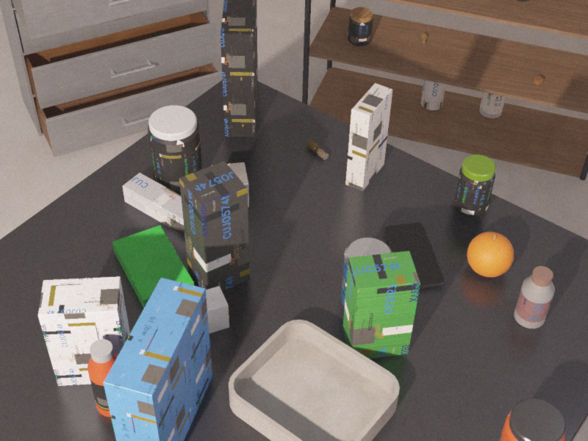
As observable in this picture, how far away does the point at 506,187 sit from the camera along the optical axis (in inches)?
101.50

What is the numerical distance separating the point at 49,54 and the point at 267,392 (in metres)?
1.679

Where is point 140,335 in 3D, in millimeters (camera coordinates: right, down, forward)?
(-194, 145, 1144)

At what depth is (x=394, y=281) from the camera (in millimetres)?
1262

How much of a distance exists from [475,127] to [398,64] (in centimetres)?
34.2

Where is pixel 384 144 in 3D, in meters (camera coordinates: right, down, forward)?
(0.162, -0.137, 1.637)

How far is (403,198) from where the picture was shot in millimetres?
1621

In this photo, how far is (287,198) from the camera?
161.6 centimetres

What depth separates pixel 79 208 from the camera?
1.588 meters

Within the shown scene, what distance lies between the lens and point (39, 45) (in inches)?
97.99

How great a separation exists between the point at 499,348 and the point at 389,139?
1400 millimetres

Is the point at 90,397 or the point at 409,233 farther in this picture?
the point at 409,233

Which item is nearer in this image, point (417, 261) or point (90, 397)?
point (90, 397)

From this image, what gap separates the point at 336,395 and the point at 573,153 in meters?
1.612

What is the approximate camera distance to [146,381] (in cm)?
109.6

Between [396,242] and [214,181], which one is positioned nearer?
[214,181]

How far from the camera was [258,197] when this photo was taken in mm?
1616
